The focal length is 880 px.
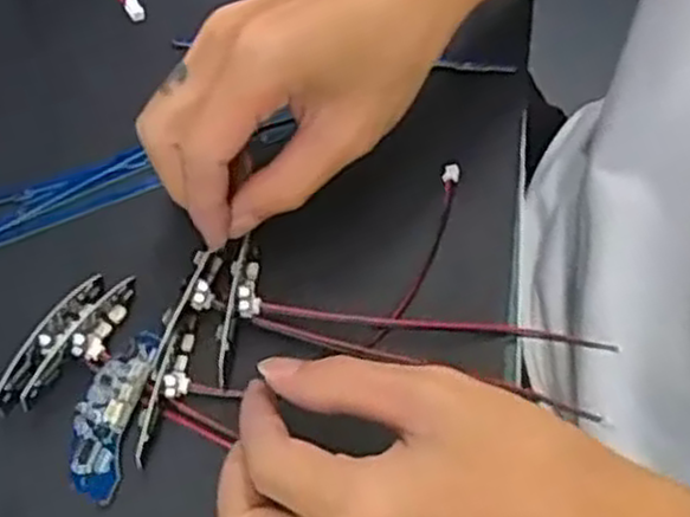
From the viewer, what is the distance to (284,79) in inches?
11.35

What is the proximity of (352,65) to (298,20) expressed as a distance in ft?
0.08

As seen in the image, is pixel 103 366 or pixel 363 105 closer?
pixel 363 105

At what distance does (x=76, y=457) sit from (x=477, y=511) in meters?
0.16

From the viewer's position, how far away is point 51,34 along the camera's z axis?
42.5 centimetres

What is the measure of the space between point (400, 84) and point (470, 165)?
0.287ft

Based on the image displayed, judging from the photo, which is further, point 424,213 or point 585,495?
point 424,213

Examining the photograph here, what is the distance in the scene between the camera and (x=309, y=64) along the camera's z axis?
290 millimetres

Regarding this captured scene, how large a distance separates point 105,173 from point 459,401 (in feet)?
0.64

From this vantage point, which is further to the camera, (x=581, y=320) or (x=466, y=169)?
(x=581, y=320)

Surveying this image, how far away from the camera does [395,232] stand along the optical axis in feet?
1.24

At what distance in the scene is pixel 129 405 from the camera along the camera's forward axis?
0.33m

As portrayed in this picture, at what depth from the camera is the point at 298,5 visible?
0.29 metres

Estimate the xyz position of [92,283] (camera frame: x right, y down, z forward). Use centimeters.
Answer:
(-10.2, 1.0, 35.1)

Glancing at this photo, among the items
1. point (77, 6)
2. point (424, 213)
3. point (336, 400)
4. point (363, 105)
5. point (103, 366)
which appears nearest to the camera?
point (336, 400)

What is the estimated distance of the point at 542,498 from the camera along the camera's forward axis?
0.838ft

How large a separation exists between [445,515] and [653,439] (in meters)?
0.22

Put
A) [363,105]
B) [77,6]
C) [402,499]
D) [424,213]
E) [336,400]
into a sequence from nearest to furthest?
[402,499] < [336,400] < [363,105] < [424,213] < [77,6]

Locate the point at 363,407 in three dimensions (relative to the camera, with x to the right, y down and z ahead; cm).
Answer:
(0.6, 4.7, 28.1)

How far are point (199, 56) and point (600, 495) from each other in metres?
0.19

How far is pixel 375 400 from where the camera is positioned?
28.2 centimetres

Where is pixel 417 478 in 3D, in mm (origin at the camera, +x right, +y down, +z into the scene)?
(21, 63, 257)

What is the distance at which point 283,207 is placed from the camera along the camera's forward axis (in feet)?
1.07
